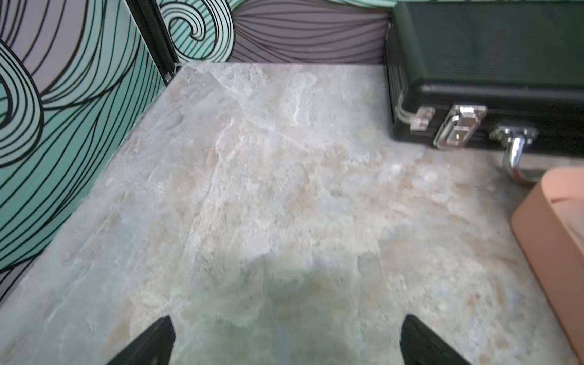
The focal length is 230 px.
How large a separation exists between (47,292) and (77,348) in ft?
0.192

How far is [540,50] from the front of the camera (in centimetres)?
23.0

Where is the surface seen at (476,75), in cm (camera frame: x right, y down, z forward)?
(16.2, -8.7, 20.8)

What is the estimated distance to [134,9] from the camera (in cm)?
34.9

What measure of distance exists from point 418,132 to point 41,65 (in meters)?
0.398

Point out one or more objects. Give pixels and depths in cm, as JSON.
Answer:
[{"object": "desk", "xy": [246, 163], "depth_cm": 24.8}, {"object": "black case", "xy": [493, 49], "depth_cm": 23.5}]

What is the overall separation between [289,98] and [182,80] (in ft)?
0.585

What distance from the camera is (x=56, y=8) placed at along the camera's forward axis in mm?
256

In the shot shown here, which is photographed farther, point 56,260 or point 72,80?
point 72,80

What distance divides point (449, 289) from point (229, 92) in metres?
0.328

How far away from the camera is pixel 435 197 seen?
21.1 centimetres

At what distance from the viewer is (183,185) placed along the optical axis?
233 mm

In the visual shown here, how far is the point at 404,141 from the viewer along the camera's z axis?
0.810ft

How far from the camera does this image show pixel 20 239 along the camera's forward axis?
0.745 feet

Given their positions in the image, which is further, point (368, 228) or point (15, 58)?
point (15, 58)

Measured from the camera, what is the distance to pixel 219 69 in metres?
0.372

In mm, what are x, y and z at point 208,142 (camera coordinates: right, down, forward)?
(-99, -44, 271)

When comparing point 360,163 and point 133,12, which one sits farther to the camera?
point 133,12
